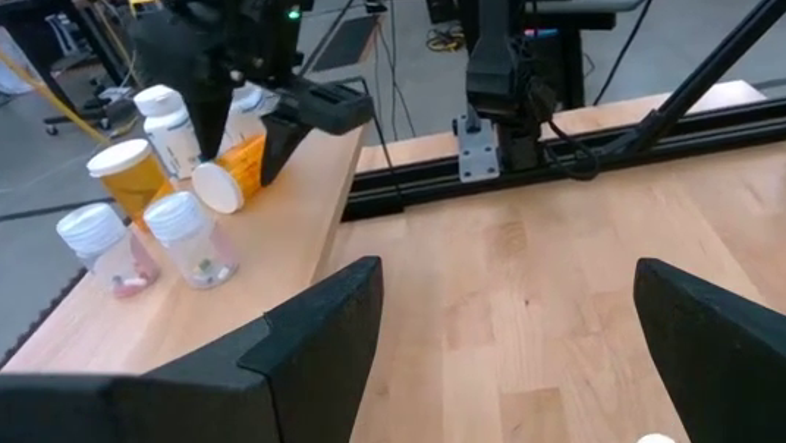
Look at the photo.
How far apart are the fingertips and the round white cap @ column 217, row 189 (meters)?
0.348 m
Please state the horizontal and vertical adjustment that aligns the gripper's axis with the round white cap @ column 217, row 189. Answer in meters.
0.212 m left and 0.067 m down
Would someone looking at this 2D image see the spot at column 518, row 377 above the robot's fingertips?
no
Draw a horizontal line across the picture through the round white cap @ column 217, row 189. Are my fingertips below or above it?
below
